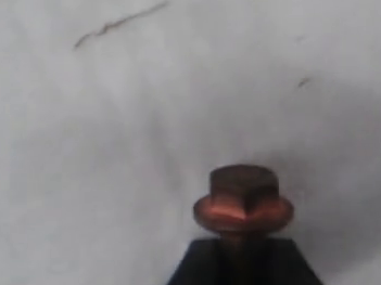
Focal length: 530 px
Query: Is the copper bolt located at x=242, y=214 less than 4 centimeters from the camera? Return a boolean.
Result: false
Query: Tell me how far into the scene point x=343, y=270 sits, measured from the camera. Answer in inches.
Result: 5
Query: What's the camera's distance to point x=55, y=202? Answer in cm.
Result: 12
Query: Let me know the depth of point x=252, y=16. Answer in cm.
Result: 12
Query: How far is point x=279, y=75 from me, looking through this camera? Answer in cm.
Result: 12
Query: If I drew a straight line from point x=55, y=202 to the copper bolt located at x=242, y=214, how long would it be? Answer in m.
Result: 0.04
